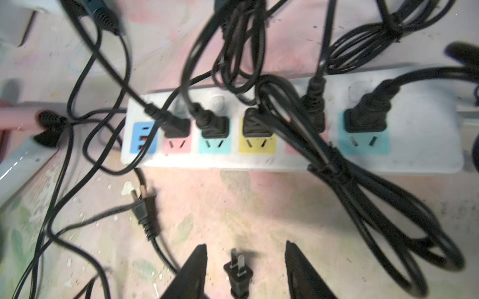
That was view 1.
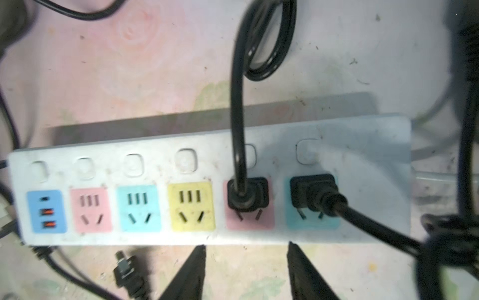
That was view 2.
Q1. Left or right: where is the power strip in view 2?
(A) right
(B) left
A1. B

